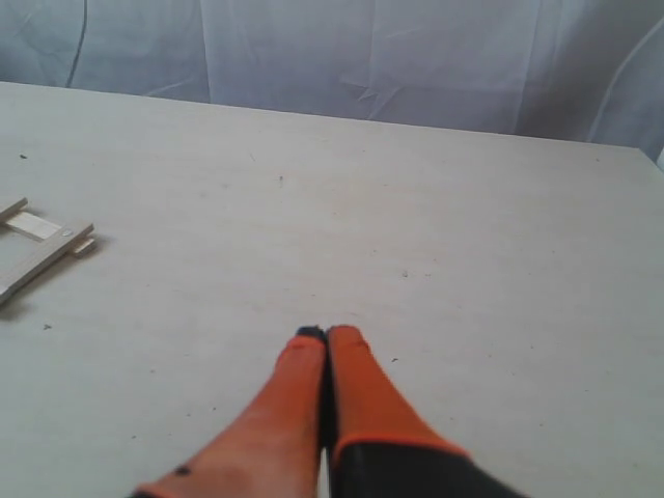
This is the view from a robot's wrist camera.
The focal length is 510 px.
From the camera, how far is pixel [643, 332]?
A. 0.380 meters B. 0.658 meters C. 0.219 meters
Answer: A
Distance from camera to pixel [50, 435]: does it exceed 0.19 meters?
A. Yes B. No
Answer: A
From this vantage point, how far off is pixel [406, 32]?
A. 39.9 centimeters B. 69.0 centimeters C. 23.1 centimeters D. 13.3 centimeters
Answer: B
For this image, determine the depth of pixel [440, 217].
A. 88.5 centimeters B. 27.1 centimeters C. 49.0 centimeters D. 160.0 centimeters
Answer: C
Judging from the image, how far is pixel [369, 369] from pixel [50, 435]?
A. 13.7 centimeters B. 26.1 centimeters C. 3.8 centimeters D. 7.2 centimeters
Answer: B
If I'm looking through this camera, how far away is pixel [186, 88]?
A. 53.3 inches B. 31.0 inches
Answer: B
